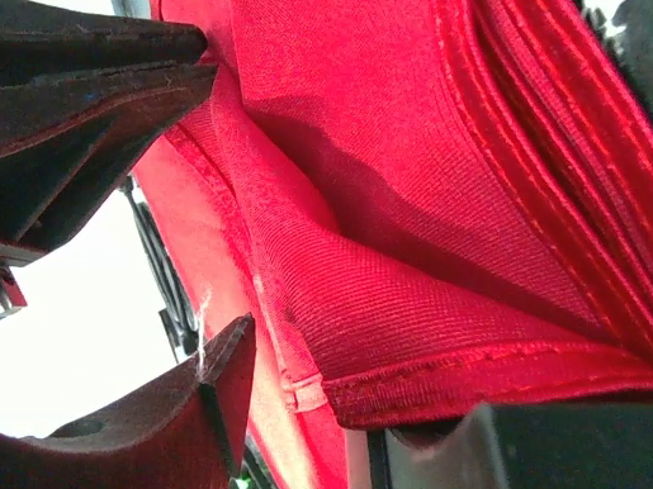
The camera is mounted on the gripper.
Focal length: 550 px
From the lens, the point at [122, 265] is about 627 millimeters away.
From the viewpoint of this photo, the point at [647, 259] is 66 millimeters away.
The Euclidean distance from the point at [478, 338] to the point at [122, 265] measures 608 millimeters.
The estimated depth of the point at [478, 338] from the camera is 75 millimeters.
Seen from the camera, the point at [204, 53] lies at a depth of 176 millimeters.
